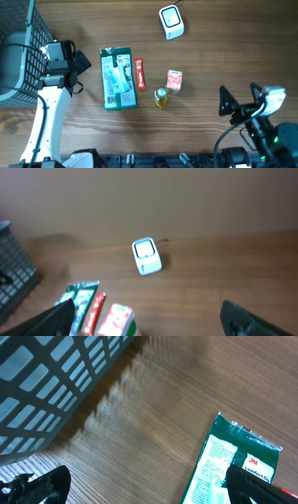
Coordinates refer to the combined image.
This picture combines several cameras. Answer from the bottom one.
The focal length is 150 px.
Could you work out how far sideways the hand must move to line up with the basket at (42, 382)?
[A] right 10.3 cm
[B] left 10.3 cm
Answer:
[B] left 10.3 cm
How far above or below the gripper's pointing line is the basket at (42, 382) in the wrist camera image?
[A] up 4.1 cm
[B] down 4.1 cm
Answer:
[A] up 4.1 cm
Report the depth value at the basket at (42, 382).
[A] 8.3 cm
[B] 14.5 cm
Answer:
[B] 14.5 cm
